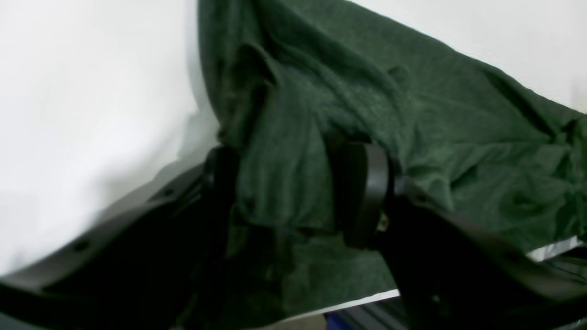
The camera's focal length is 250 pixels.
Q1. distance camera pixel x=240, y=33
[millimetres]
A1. ~105 mm

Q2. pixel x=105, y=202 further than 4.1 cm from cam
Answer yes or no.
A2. yes

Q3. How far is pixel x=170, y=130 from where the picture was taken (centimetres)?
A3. ~10.9 cm

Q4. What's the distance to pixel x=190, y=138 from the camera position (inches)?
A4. ~4.4 in

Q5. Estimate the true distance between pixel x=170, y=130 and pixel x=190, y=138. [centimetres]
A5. ~0.8 cm

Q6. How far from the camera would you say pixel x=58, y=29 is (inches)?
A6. ~3.4 in

